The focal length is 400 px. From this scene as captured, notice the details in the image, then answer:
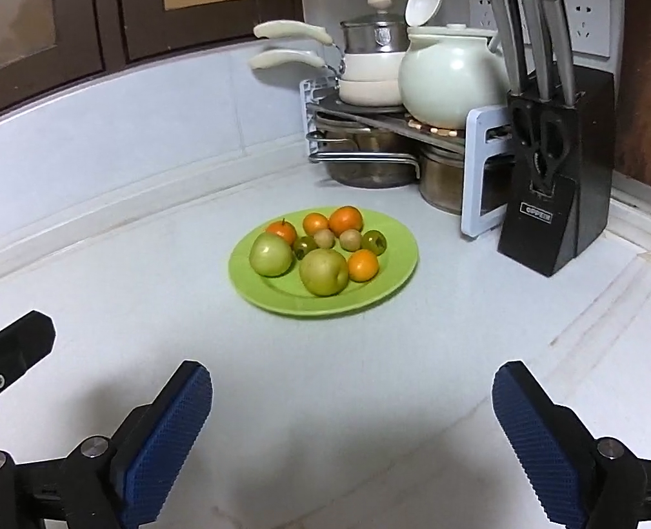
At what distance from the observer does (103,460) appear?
7.1 cm

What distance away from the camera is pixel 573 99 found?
0.29 metres

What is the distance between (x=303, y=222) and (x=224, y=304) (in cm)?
15.4

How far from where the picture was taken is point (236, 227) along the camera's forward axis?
578 mm

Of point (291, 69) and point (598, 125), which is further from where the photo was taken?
point (291, 69)

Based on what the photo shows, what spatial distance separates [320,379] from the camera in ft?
1.09

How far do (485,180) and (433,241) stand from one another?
0.10 m

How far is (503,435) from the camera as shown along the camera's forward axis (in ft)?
0.85

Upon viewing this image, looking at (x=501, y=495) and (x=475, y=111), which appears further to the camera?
(x=475, y=111)

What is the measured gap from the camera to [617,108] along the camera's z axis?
377 mm

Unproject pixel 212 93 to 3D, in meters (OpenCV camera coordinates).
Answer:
(-0.200, -0.293, 0.628)

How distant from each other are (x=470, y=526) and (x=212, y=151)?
0.67 metres

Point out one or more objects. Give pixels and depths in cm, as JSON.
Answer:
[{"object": "green plate", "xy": [320, 307], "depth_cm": 38.5}, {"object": "black knife block", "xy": [553, 208], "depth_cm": 37.4}]

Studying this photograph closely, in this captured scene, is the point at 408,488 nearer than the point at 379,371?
Yes

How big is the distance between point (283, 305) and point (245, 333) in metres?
0.05

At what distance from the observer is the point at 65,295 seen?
47.1 centimetres

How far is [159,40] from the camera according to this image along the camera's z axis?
1.916 ft

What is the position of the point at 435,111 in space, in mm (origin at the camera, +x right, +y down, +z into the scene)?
(131, -184, 444)
